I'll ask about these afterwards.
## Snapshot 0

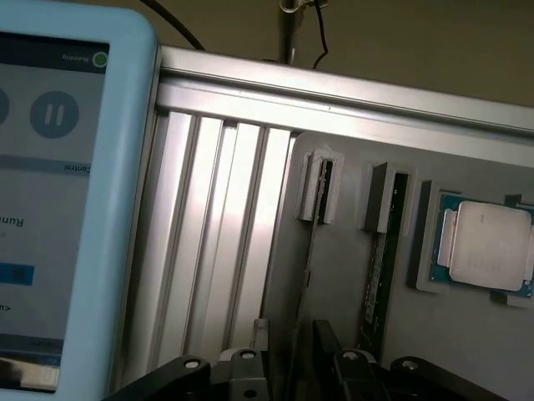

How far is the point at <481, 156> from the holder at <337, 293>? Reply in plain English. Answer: Best guess: 11.4 cm.
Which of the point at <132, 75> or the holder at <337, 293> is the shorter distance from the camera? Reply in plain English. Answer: the point at <132, 75>
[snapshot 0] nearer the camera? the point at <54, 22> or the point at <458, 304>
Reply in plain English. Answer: That's the point at <54, 22>.
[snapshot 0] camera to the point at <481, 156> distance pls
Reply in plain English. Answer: 18.7 cm.
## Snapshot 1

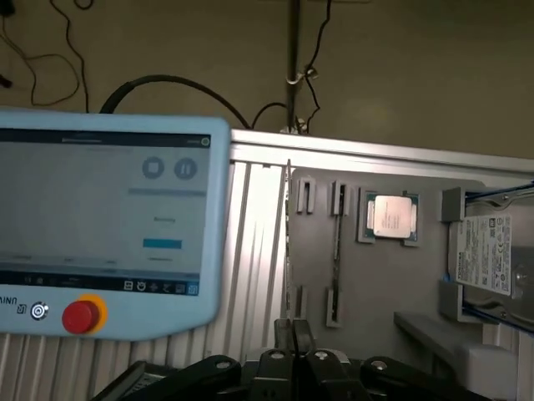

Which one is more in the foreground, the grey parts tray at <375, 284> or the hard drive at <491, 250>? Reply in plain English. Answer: The hard drive is closer.
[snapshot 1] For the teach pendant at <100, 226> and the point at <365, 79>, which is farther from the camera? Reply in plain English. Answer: That's the point at <365, 79>.
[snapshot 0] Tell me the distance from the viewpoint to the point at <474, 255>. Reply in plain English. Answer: Maybe 16.6 cm.
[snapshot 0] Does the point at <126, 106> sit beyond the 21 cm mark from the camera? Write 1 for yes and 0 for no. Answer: 0
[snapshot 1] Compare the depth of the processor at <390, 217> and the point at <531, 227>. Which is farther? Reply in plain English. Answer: Probably the processor at <390, 217>.
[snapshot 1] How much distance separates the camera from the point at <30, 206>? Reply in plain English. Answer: I'd say 34.1 cm.
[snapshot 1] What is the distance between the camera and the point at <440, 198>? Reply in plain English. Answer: 35.2 cm.
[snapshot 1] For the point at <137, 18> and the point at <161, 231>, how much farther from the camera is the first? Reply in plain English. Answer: My estimate is 97.2 cm.
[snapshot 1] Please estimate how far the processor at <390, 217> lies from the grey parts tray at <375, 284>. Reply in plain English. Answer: It's about 7.2 cm.
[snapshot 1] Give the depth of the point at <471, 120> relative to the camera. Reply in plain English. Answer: I'd say 120.0 cm.
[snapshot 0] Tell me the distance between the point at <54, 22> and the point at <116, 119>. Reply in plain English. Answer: roughly 5.7 cm
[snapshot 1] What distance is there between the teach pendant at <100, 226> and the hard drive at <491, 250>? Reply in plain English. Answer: Close to 36.7 cm.
